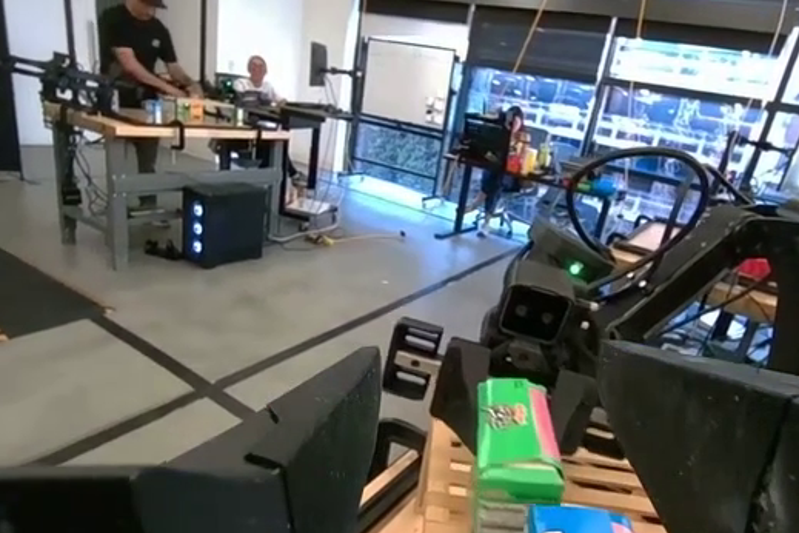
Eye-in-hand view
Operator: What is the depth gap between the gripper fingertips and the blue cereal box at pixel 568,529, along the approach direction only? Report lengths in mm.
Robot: 43mm.
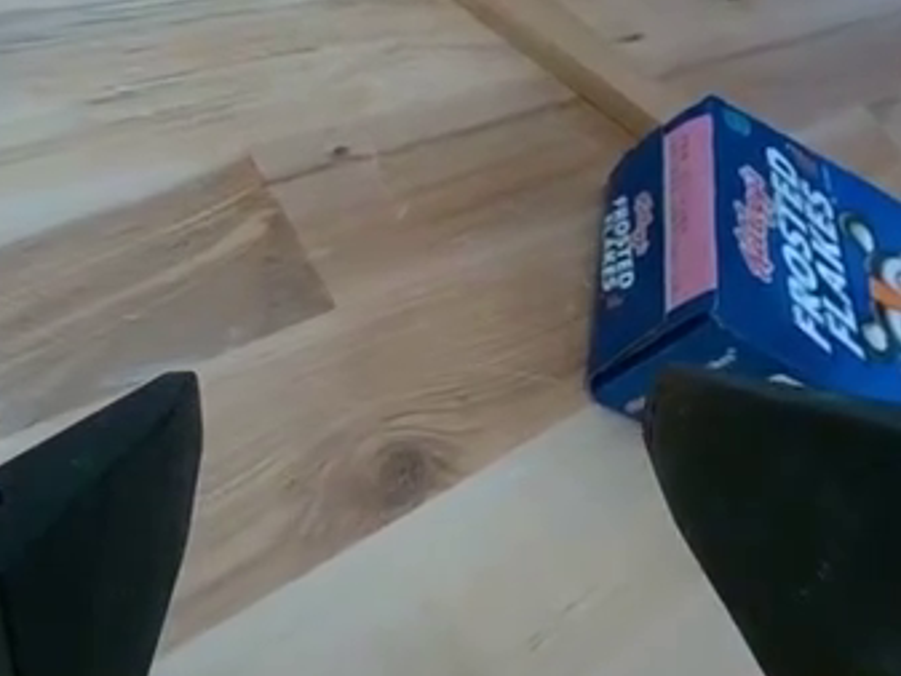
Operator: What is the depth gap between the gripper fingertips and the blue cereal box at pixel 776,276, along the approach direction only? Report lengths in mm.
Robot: 79mm.
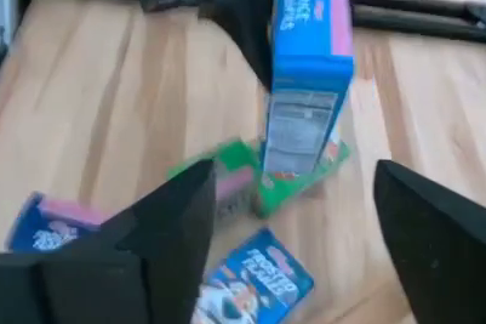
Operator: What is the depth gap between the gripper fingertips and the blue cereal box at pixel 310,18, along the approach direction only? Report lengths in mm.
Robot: 126mm.
